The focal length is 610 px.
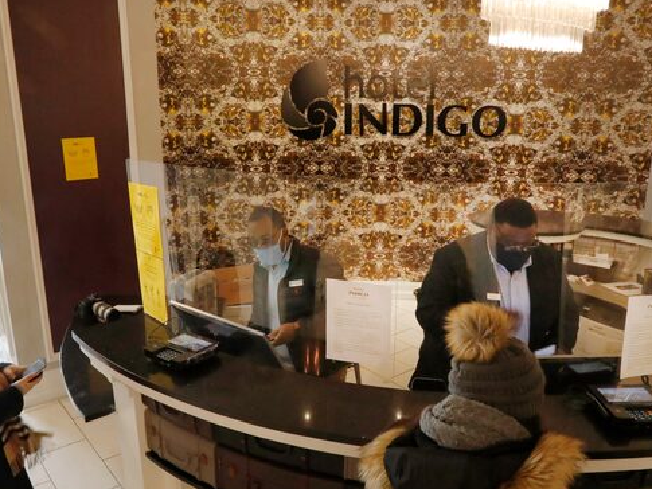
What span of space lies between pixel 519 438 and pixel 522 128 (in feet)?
15.3

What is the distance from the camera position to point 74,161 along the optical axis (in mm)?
3674

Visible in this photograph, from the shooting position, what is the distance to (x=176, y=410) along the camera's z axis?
194 cm

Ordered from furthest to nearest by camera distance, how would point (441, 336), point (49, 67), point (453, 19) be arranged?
point (453, 19)
point (49, 67)
point (441, 336)

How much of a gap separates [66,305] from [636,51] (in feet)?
15.3

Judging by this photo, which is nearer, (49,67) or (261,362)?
(261,362)

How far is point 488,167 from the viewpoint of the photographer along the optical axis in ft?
18.2

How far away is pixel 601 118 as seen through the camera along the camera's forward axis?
17.5ft

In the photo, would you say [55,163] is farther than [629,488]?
Yes

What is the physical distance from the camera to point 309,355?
205cm

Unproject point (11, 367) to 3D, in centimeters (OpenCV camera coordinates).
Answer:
(-112, 44, 203)

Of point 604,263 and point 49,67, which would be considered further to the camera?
point 49,67

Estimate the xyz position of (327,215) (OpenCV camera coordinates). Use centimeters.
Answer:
(0, -10, 228)

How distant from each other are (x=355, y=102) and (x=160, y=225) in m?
3.65

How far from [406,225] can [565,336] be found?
11.8 ft

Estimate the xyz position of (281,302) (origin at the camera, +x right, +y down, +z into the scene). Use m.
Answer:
(-0.16, 0.21, 2.13)

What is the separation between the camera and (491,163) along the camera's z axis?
5.54 m

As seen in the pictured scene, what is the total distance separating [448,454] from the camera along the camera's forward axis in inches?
45.1

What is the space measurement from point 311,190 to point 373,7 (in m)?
3.53

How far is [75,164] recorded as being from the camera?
3683 millimetres

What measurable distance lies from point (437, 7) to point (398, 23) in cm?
33

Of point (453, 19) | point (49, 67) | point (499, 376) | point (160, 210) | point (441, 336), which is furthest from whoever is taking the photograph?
point (453, 19)

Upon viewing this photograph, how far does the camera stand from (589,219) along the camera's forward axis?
226 centimetres
